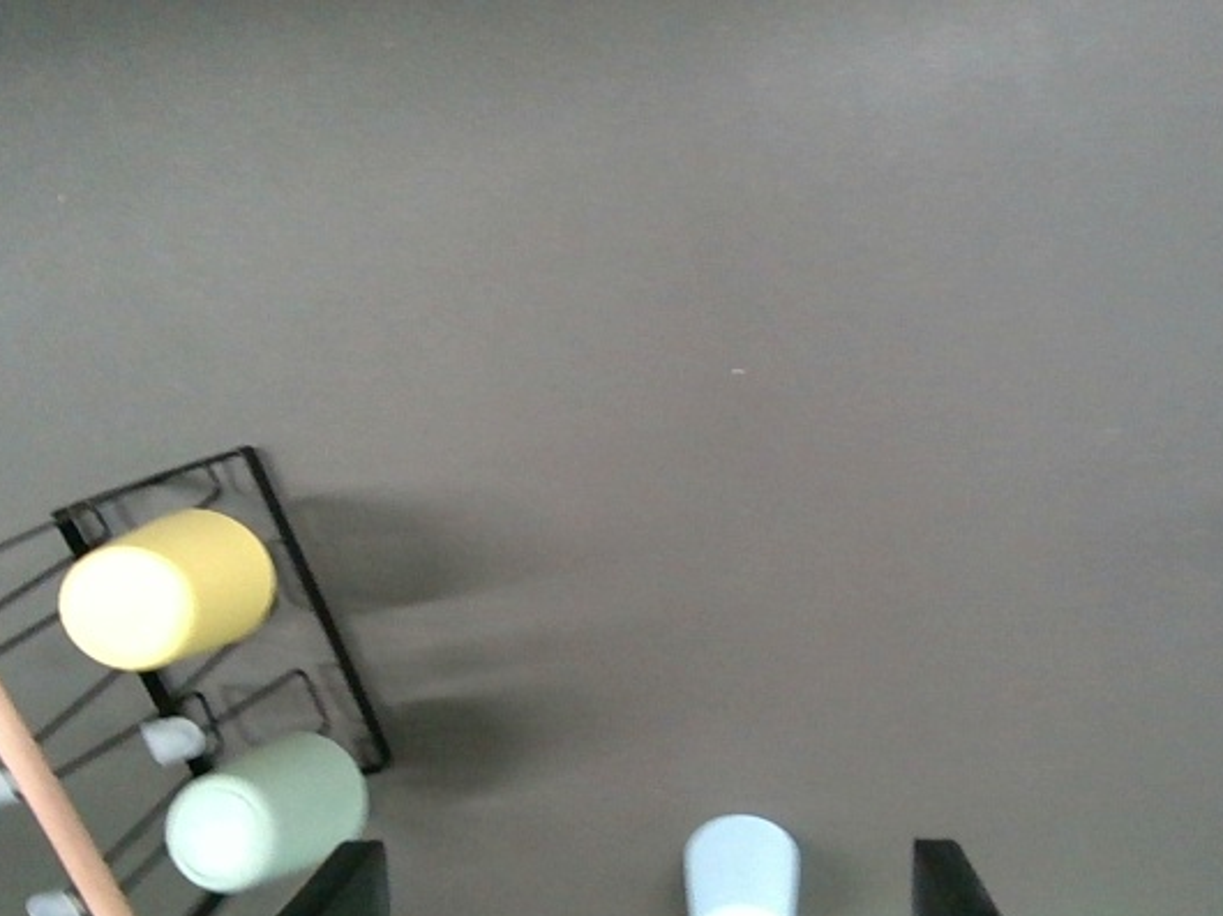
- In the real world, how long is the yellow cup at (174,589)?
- About 10.2cm.
